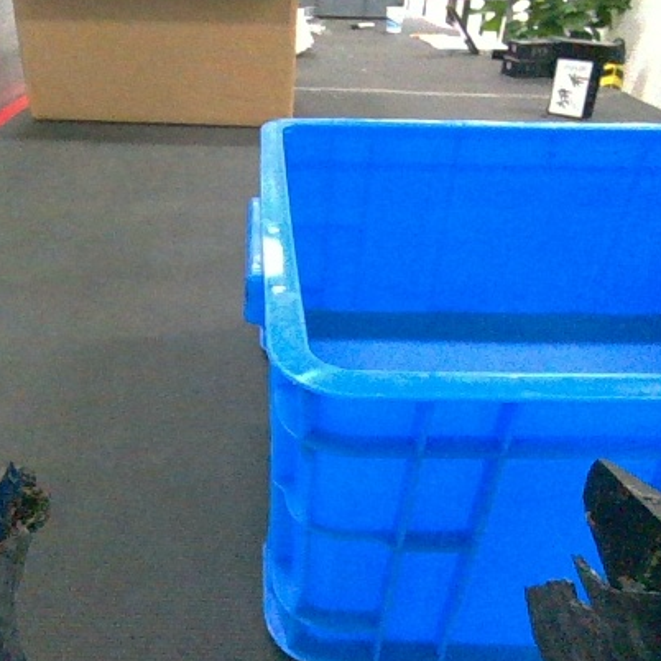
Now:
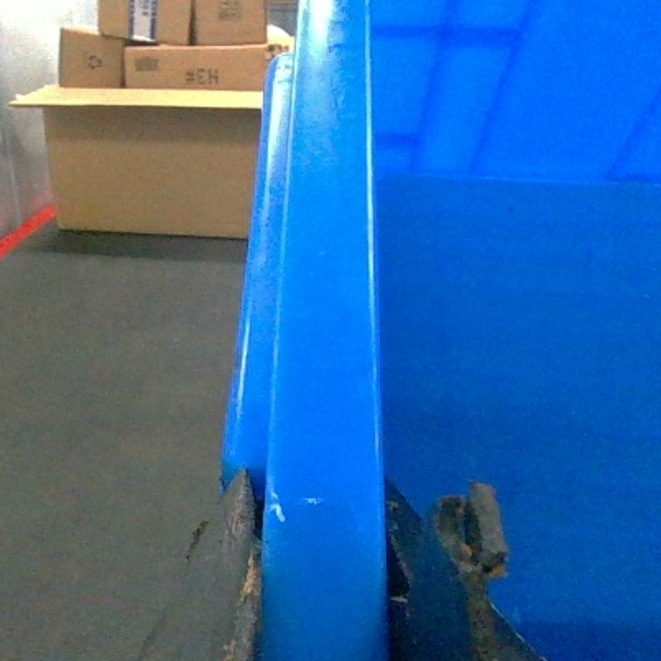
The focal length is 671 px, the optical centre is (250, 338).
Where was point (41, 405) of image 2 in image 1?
[48, 261]
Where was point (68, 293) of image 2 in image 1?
[54, 172]
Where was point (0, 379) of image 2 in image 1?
[1, 243]
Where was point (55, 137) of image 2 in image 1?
[24, 14]
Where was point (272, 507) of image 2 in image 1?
moved
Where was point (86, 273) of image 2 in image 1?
[70, 156]
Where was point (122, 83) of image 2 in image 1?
out of view
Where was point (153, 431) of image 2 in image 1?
[166, 277]
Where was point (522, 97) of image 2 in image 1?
out of view
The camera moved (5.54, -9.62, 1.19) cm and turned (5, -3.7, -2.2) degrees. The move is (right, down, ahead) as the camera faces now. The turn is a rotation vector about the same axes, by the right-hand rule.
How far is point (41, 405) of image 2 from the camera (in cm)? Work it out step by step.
In image 1: (48, 261)
Lens distortion: small
Without the rotation = (48, 261) rotated by (-5, 3.7, 2.2) degrees = (97, 314)
Shift in y = 314 − 405 = -91 px
Pixels from centre = 314 − 338 = -24 px
Depth = (focal length × move down − pixels from centre × move ahead) / shift = (671 × (-9.62) − (-24) × 1.19) / (-91) = (-6455.02 − (-28.56)) / (-91) = -6426.46 / (-91) = 70.6 cm
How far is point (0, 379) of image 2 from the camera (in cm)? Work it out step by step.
In image 1: (1, 243)
Lens distortion: small
Without the rotation = (1, 243) rotated by (-5, 3.7, 2.2) degrees = (54, 295)
Shift in y = 295 − 379 = -84 px
Pixels from centre = 295 − 338 = -43 px
Depth = (focal length × move down − pixels from centre × move ahead) / shift = (671 × (-9.62) − (-43) × 1.19) / (-84) = (-6455.02 − (-51.17)) / (-84) = -6403.85 / (-84) = 76.2 cm
